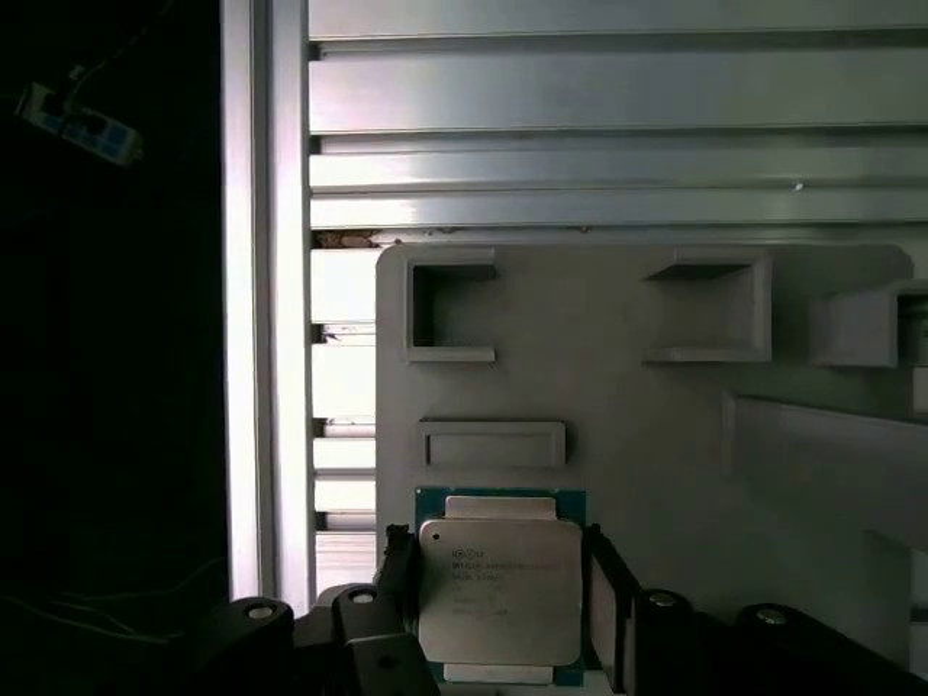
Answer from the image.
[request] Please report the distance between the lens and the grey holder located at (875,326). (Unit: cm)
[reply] 19.7 cm
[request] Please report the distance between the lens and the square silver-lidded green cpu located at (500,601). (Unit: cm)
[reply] 14.7 cm
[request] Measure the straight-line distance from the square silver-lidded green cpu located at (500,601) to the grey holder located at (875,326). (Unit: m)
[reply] 0.160 m
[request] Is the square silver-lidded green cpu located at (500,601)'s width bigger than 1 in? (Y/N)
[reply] Y
